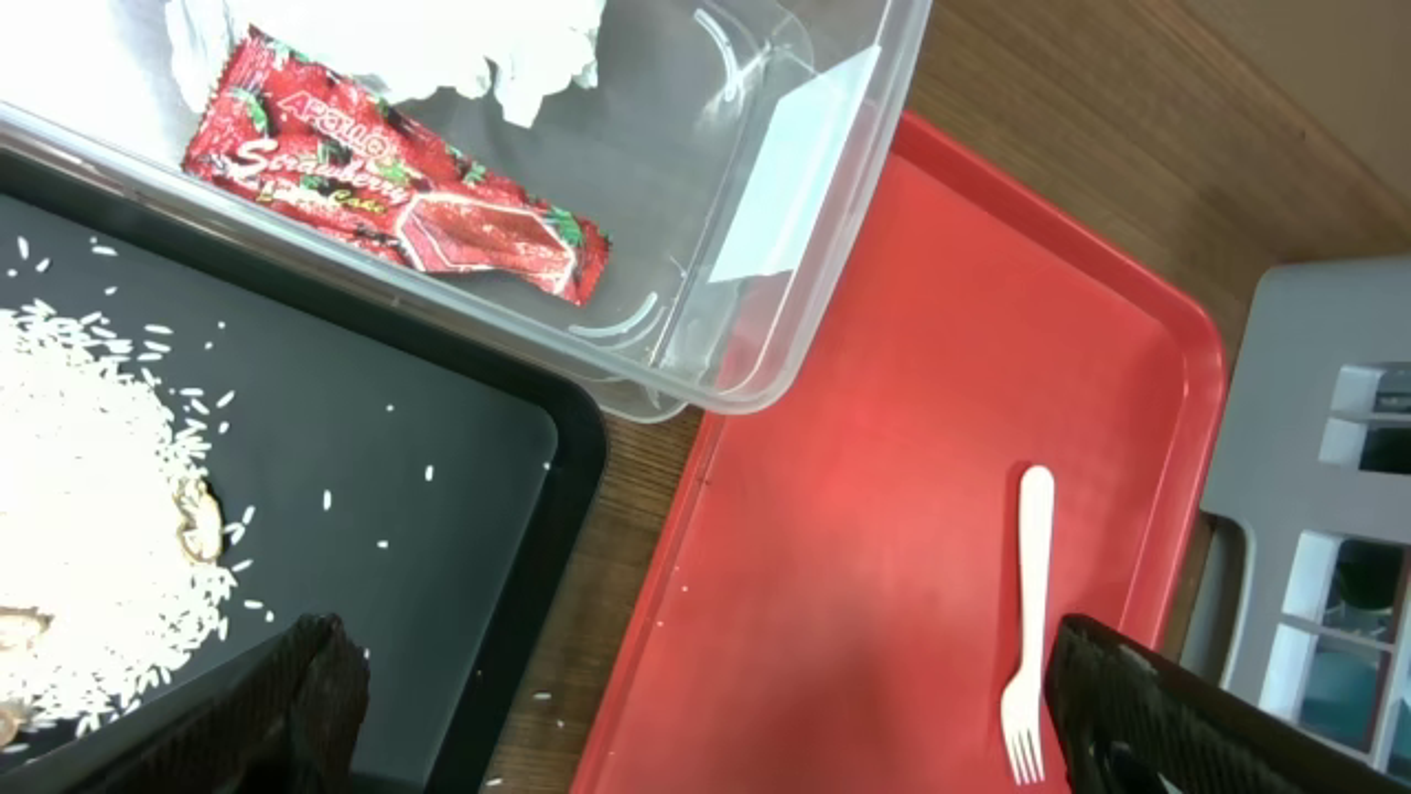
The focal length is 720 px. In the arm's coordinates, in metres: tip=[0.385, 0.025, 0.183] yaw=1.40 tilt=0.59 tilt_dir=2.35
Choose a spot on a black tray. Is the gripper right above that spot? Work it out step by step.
Black tray: at (397, 508)
Going straight down, the gripper lands at: (520, 492)
Gap right in the picture: about -0.044 m
Gap up in the picture: about -0.005 m
Picture right, in the arm's axes = (cos(yaw), sin(yaw)) = (cos(1.40), sin(1.40)) = (0.170, 0.985)
Picture up, in the arm's axes = (-sin(yaw), cos(yaw)) = (-0.985, 0.170)
Move = gap right * picture right + gap up * picture up = -0.044 * (0.170, 0.985) + (-0.005) * (-0.985, 0.170) = (-0.003, -0.044) m
Goal = tip + move = (0.385, 0.025) + (-0.003, -0.044) = (0.382, -0.019) m
Distance to move = sqrt((-0.003)^2 + (-0.044)^2) = 0.044 m
Lined up (within 0.02 m)? 0.044 >= 0.02, so no
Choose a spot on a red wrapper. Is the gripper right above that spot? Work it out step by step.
Red wrapper: at (397, 197)
Going straight down, the gripper lands at: (520, 492)
Gap right in the picture: about -0.044 m
Gap up in the picture: about 0.104 m
Picture right, in the arm's axes = (cos(yaw), sin(yaw)) = (cos(1.40), sin(1.40)) = (0.170, 0.985)
Picture up, in the arm's axes = (-sin(yaw), cos(yaw)) = (-0.985, 0.170)
Move = gap right * picture right + gap up * picture up = -0.044 * (0.170, 0.985) + 0.104 * (-0.985, 0.170) = (-0.110, -0.026) m
Goal = tip + move = (0.385, 0.025) + (-0.110, -0.026) = (0.275, -0.001) m
Distance to move = sqrt((-0.110)^2 + (-0.026)^2) = 0.113 m
Lined up (within 0.02 m)? 0.113 >= 0.02, so no
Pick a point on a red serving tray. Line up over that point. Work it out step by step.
Red serving tray: at (885, 486)
Going straight down, the gripper lands at: (520, 492)
Gap right in the picture: about 0.167 m
Gap up in the picture: about -0.003 m
Picture right, in the arm's axes = (cos(yaw), sin(yaw)) = (cos(1.40), sin(1.40)) = (0.170, 0.985)
Picture up, in the arm's axes = (-sin(yaw), cos(yaw)) = (-0.985, 0.170)
Move = gap right * picture right + gap up * picture up = 0.167 * (0.170, 0.985) + (-0.003) * (-0.985, 0.170) = (0.031, 0.164) m
Goal = tip + move = (0.385, 0.025) + (0.031, 0.164) = (0.416, 0.189) m
Distance to move = sqrt(0.031^2 + 0.164^2) = 0.167 m
Lined up before the move (within 0.02 m)? 0.167 >= 0.02, so no
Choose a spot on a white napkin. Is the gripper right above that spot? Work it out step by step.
White napkin: at (497, 45)
Going straight down, the gripper lands at: (520, 492)
Gap right in the picture: about -0.015 m
Gap up in the picture: about 0.156 m
Picture right, in the arm's axes = (cos(yaw), sin(yaw)) = (cos(1.40), sin(1.40)) = (0.170, 0.985)
Picture up, in the arm's axes = (-sin(yaw), cos(yaw)) = (-0.985, 0.170)
Move = gap right * picture right + gap up * picture up = -0.015 * (0.170, 0.985) + 0.156 * (-0.985, 0.170) = (-0.156, 0.012) m
Goal = tip + move = (0.385, 0.025) + (-0.156, 0.012) = (0.229, 0.037) m
Distance to move = sqrt((-0.156)^2 + 0.012^2) = 0.156 m
Lined up (within 0.02 m)? 0.156 >= 0.02, so no
